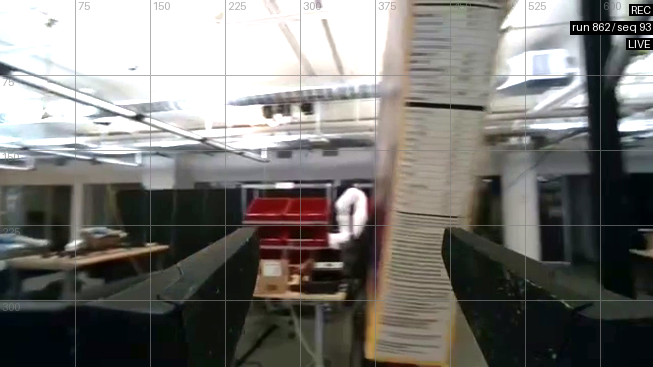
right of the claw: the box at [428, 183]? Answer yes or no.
Yes.

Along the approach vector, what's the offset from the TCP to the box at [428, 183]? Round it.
3 in.

